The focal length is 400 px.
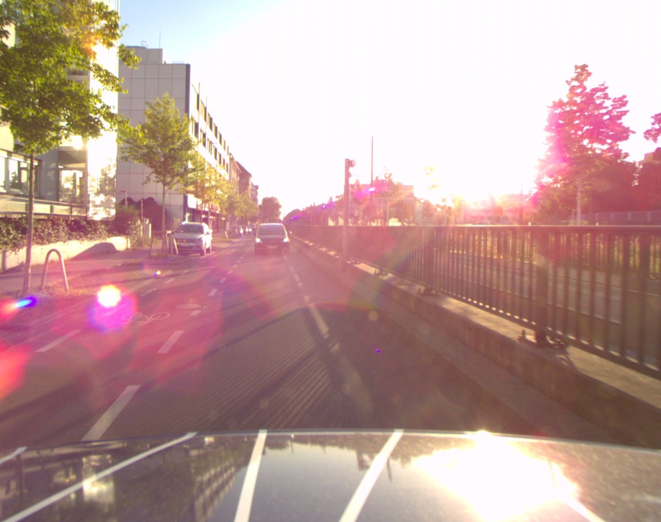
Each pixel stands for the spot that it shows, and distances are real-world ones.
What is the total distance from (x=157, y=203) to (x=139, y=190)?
13.9 ft

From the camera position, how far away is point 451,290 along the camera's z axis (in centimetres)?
545

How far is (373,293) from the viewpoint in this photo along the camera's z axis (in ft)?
27.6

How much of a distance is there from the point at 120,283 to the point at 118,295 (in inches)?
66.5

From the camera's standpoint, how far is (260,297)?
8.89 meters

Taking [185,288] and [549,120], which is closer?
[185,288]

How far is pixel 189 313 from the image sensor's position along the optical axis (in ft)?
24.1

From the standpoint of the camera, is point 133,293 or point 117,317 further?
point 133,293

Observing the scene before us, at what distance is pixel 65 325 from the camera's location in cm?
610

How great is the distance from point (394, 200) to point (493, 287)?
94.7 feet

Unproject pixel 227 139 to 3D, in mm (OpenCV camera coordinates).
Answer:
(-19024, -21788, 68557)

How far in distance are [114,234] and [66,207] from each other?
2.49 m

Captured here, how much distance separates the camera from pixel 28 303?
6346 millimetres

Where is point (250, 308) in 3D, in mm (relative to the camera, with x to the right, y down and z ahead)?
(-1642, 938, 7867)

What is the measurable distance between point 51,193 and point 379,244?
45.9 feet

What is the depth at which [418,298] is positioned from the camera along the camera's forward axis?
22.4 ft

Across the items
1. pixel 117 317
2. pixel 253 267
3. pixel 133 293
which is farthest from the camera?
pixel 253 267

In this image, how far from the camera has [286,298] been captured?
893 centimetres

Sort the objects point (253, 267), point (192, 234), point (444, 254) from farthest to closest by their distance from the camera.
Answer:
point (192, 234), point (253, 267), point (444, 254)

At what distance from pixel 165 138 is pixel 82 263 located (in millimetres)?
5631

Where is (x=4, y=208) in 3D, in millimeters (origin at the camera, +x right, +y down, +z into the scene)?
(-9503, -1463, 10149)

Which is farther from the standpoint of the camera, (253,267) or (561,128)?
(253,267)

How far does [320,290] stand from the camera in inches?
389
